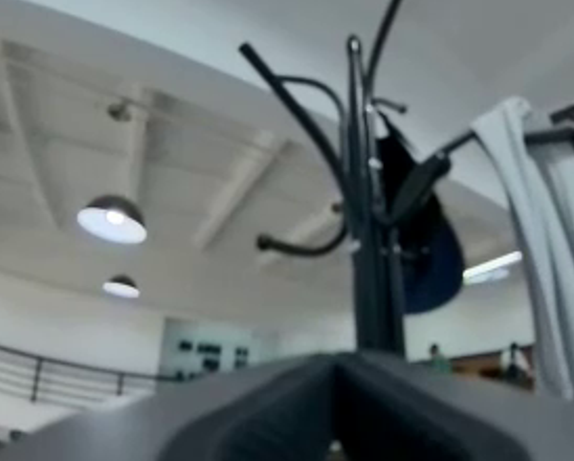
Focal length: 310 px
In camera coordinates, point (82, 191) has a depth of 4.27 m.
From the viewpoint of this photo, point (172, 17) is 1.01 m away.
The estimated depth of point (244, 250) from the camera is 5.76 m.
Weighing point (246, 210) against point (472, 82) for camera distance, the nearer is point (472, 82).
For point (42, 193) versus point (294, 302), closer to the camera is point (42, 193).
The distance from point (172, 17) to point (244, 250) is 4.89 m.
